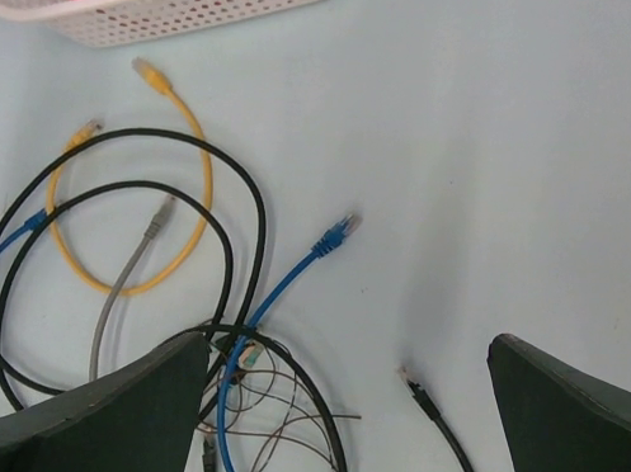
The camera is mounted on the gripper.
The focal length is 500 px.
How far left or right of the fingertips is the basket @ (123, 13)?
Left: 185 mm
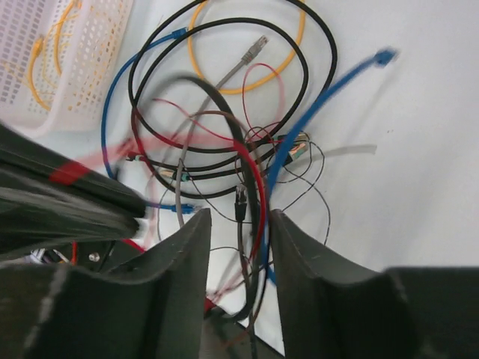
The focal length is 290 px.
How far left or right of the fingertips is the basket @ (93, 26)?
Left: 202 mm
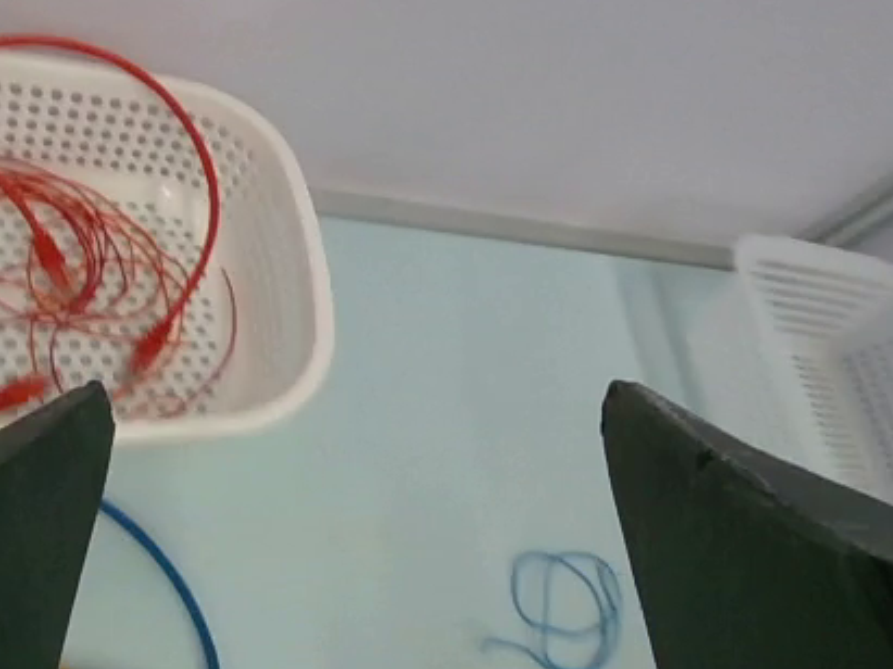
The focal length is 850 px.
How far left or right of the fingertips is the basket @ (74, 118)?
Left: 176 mm
